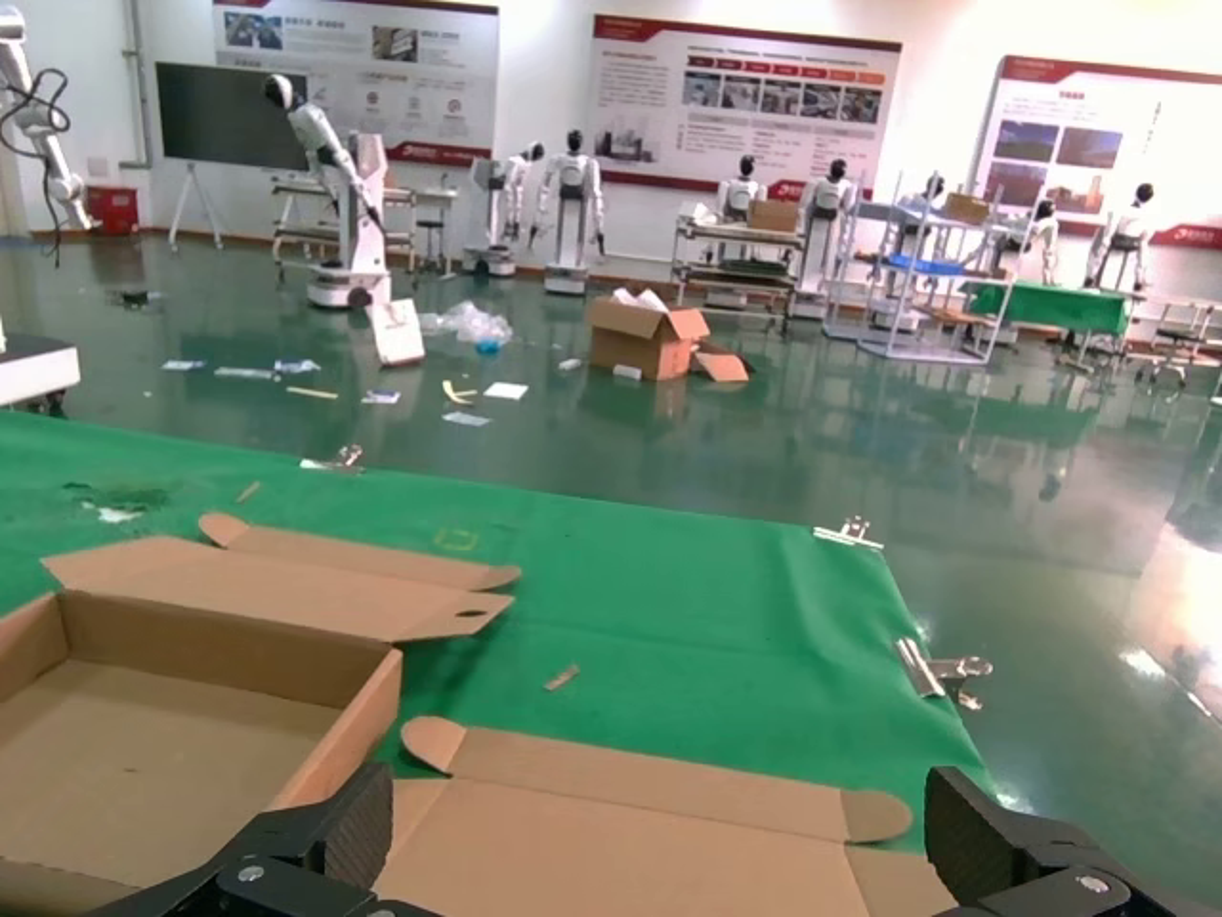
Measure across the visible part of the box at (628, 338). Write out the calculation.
Physical size: about 58.7 cm
Edge pixels: (593, 334), (691, 347)
Size in pixels = sqrt((691 - 593)^2 + (347 - 334)^2) = 99 px
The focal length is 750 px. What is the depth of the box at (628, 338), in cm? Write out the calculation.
Depth = focal length * physical size / size in pixels = 750 * 58.7 / 99 = 444.7 cm
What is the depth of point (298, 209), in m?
6.140
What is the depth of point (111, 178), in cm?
608.9
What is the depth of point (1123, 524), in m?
3.030
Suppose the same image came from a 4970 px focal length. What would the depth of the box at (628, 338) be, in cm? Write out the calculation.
Depth = focal length * physical size / size in pixels = 4970 * 58.7 / 99 = 2946.9 cm
